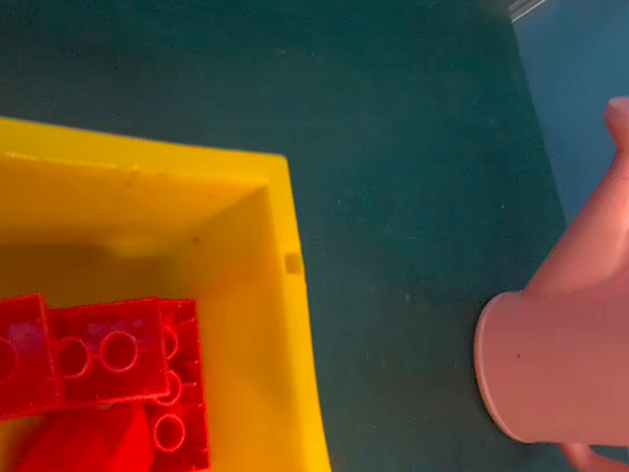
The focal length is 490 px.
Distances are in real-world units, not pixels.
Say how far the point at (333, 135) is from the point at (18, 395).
22.4 cm
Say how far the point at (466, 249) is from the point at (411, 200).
5.6 cm
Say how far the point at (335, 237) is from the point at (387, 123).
9.2 cm
